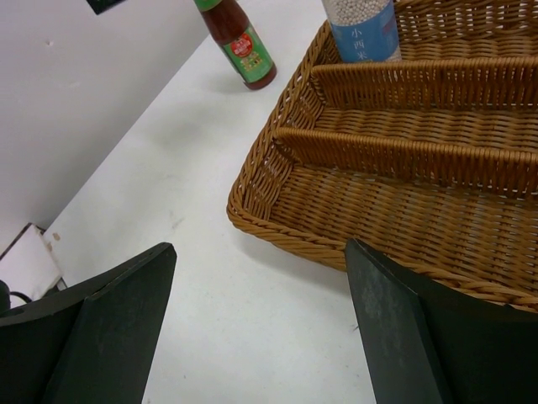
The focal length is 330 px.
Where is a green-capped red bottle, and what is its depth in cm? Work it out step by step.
Pixel: (232, 31)
Opposite edges: (222, 47), (253, 29)
Size in pixels = sqrt((253 - 222)**2 + (47 - 29)**2) = 36 px
Real size ~ 4.7 cm
Distance = focal length * real size / size in pixels = 330 * 4.7 / 36 = 43.1 cm
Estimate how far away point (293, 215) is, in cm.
33.1
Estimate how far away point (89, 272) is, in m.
0.459
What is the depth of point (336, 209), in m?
0.313
